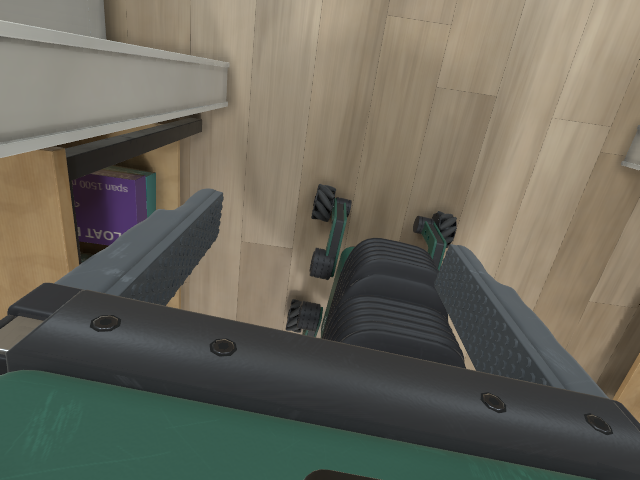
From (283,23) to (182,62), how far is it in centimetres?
43.2

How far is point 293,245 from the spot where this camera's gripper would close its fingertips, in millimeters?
1206

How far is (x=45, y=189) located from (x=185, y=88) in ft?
1.357

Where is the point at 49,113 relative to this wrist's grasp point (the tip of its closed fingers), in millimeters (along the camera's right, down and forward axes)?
(-329, -151, 265)

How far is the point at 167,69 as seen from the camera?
750 millimetres

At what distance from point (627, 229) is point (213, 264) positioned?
148.6 centimetres

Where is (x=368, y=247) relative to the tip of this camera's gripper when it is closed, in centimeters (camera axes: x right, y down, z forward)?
(11.5, 1.9, 75.8)

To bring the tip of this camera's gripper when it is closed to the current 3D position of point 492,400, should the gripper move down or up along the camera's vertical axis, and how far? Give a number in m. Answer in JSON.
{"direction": "down", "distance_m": 0.029}

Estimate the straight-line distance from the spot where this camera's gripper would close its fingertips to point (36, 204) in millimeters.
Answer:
577

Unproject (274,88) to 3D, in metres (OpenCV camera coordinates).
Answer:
(-0.142, -0.474, 1.182)

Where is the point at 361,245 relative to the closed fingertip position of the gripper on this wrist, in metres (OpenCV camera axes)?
(0.103, 0.014, 0.805)

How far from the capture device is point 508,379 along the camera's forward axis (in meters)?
0.077

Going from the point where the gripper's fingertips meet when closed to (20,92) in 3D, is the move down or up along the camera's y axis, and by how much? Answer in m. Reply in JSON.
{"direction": "up", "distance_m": 0.158}

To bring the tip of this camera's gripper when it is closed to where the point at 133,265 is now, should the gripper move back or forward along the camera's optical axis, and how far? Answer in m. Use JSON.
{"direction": "back", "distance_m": 0.082}

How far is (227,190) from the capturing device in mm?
1315

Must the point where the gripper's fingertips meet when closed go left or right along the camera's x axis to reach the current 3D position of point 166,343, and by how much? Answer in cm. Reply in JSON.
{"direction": "left", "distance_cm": 3.3}

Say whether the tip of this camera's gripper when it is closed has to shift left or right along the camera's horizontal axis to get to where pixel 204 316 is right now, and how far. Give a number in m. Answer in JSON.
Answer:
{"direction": "left", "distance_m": 0.029}

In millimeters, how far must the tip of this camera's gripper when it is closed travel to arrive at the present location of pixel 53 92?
456

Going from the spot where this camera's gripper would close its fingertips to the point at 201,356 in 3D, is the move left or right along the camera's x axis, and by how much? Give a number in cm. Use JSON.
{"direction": "left", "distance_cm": 2.6}

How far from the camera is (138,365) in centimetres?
5.9
